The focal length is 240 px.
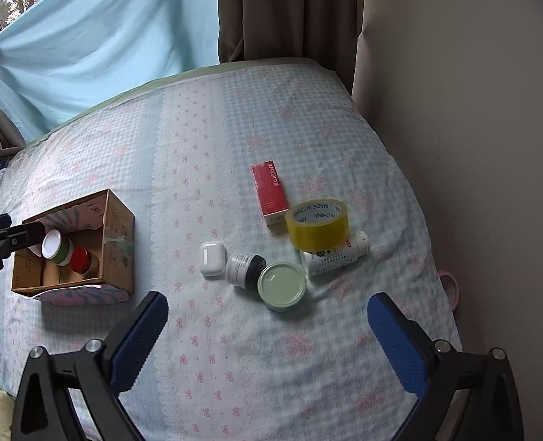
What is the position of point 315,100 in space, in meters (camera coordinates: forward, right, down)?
(0.564, 0.118, -0.317)

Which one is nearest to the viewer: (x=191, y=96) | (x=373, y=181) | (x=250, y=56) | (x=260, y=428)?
(x=260, y=428)

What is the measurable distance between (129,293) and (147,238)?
112 mm

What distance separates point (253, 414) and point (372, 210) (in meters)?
0.398

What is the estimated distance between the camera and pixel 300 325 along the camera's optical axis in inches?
12.92

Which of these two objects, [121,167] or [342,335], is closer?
[342,335]

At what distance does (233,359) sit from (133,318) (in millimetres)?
281

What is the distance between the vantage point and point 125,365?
0.063 metres

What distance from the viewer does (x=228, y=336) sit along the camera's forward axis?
0.326m

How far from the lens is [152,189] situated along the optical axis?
1.502 ft

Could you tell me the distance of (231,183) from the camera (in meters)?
0.454

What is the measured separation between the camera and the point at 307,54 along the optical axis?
0.733 metres

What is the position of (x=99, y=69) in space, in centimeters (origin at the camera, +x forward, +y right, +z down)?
(66.6, -74.0, -66.7)

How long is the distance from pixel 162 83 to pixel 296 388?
89.9 centimetres

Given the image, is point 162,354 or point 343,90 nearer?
point 162,354

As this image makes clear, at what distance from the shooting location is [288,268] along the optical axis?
1.112ft

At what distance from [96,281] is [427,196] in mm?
757

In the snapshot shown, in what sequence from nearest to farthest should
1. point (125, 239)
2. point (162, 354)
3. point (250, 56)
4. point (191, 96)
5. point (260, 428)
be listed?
point (260, 428), point (162, 354), point (125, 239), point (191, 96), point (250, 56)

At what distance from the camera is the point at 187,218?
1.397 feet

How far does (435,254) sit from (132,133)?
893 millimetres

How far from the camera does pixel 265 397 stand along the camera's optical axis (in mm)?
277

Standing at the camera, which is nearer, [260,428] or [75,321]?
[260,428]

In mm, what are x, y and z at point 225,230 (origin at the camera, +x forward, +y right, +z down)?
(413, -80, 18)
